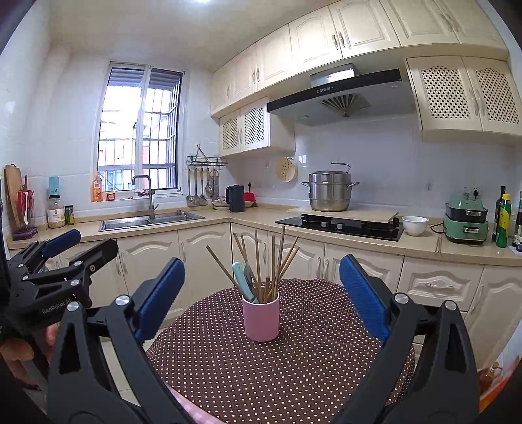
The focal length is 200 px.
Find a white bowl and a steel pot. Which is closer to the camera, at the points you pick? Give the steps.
White bowl: at (414, 225), depth ≈ 75.1 cm
Steel pot: at (330, 191), depth ≈ 114.6 cm
Depths: 75.1 < 114.6
Closer: white bowl
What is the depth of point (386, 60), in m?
0.750
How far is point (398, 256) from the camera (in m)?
0.676
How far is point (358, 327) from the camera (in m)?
0.380
